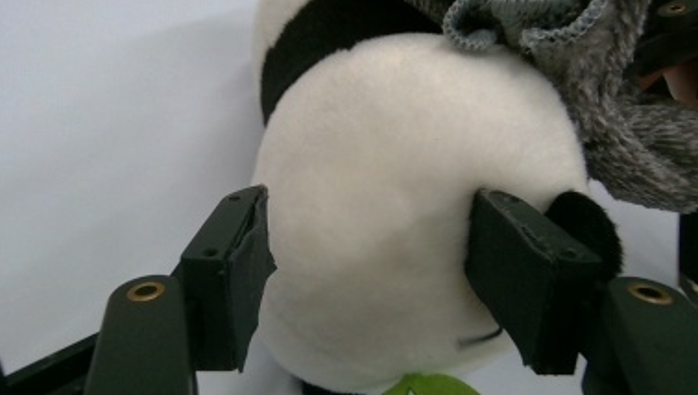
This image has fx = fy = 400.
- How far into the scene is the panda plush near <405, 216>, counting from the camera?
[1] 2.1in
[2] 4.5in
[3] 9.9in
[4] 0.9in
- [2] 4.5in
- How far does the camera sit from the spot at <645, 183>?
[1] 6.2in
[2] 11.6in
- [1] 6.2in
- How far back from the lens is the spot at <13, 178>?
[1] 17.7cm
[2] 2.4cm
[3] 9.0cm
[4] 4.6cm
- [1] 17.7cm
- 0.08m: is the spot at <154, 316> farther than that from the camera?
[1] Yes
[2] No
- [2] No
